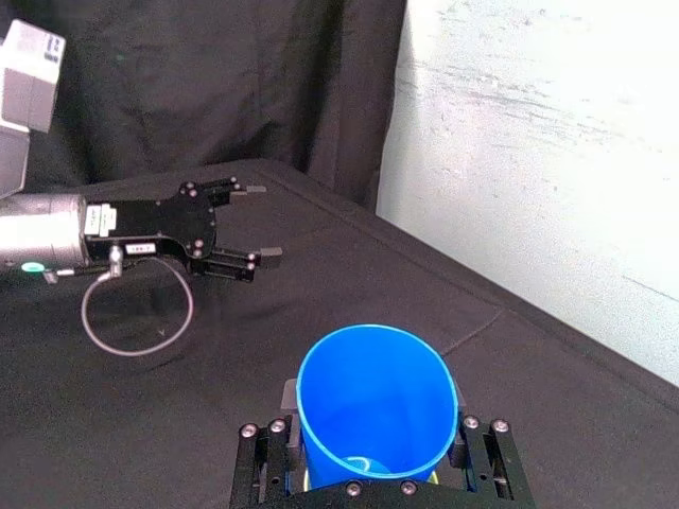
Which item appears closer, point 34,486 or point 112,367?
point 34,486

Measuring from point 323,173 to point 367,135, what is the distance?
13.6cm

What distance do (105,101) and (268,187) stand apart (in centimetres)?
29.4

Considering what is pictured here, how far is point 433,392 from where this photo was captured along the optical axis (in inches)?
6.66

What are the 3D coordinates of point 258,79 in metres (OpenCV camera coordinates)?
(-0.151, -0.324, 0.738)

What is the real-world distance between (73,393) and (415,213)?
765 millimetres

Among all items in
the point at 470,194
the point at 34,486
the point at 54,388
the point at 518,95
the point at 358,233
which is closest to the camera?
the point at 34,486

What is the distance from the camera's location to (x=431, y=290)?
492mm

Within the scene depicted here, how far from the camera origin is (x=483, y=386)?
1.221ft

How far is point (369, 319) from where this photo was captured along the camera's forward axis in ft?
1.45

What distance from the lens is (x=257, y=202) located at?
2.176 feet

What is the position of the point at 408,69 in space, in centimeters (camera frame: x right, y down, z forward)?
(13.5, -39.6, 85.7)

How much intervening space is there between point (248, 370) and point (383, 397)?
0.21m

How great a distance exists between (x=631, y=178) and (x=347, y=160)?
19.53 inches

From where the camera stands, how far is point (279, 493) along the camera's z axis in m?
0.13

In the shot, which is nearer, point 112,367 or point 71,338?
point 112,367

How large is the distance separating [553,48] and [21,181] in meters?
0.69

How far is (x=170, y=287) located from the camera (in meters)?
0.46

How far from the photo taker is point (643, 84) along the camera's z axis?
0.55 m

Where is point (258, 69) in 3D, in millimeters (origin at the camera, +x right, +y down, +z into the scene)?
(-149, -337, 729)

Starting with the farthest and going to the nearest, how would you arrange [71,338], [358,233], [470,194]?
[470,194] → [358,233] → [71,338]

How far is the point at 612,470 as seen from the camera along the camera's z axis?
0.31 m

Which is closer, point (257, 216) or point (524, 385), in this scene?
point (524, 385)
